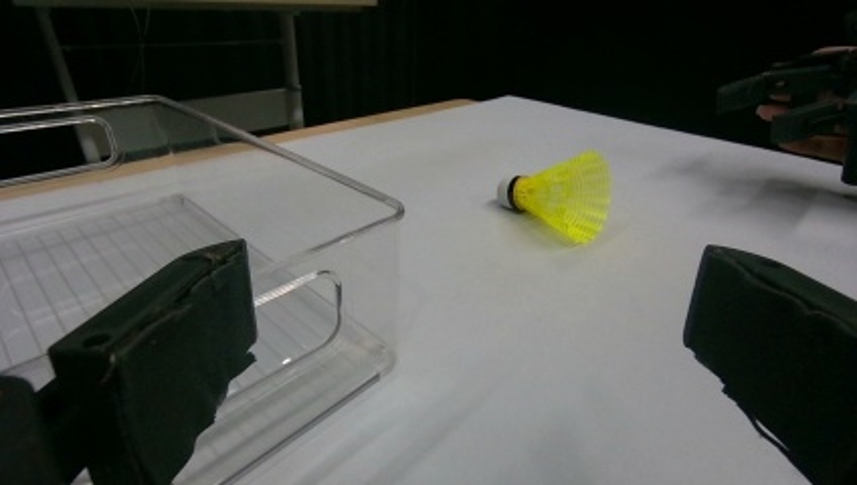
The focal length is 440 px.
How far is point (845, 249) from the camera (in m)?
0.324
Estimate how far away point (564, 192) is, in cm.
30.9
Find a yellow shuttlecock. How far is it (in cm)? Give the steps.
Location: (562, 195)
Opposite edges: (548, 169), (572, 241)
Size in the image = √((572 - 548)² + (241 - 169)²) = 76 px
Physical size ≈ 5.5 cm
Distance from the camera = focal length × physical size / size in the image = 440 × 5.5 / 76 = 31.8 cm
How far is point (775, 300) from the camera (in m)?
0.071
